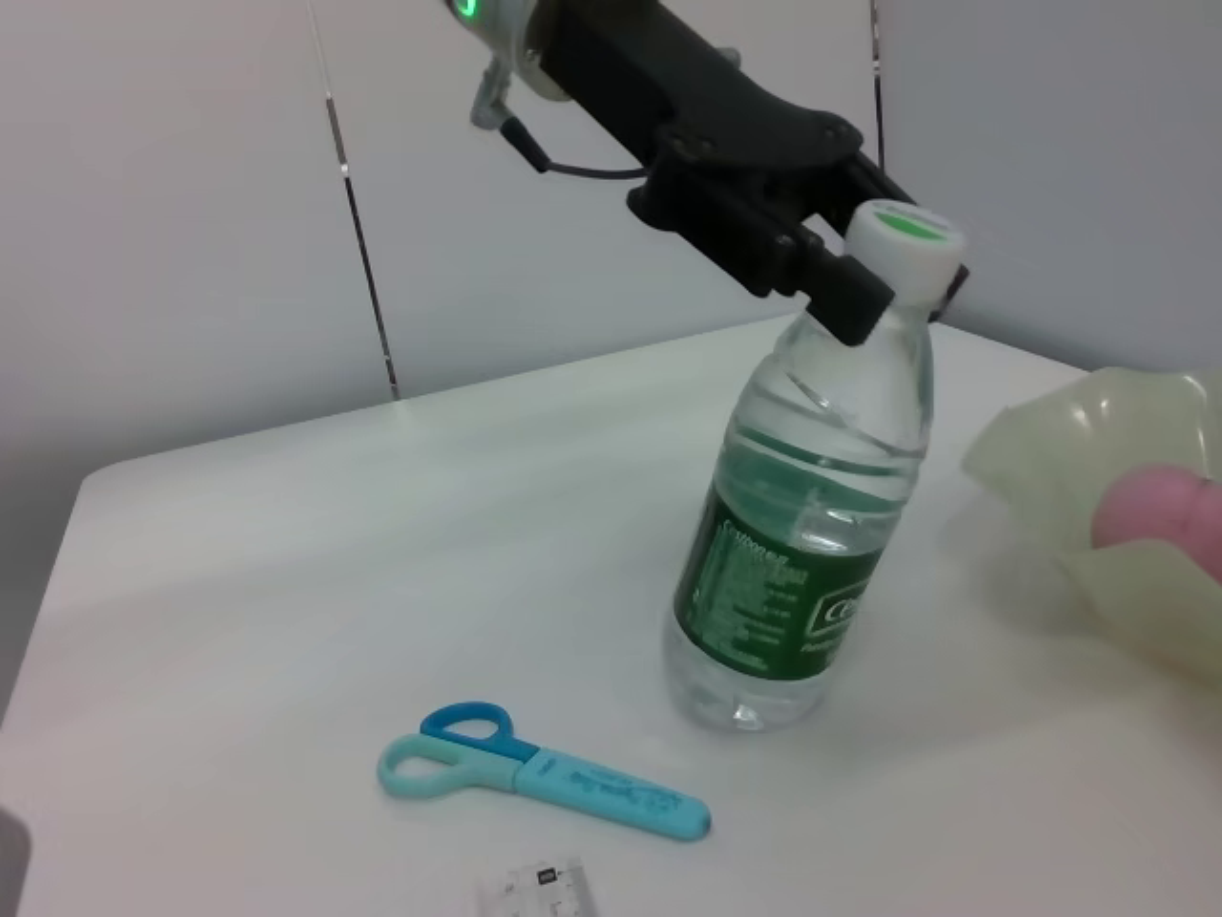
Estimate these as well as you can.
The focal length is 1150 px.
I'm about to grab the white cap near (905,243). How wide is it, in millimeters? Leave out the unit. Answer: 32
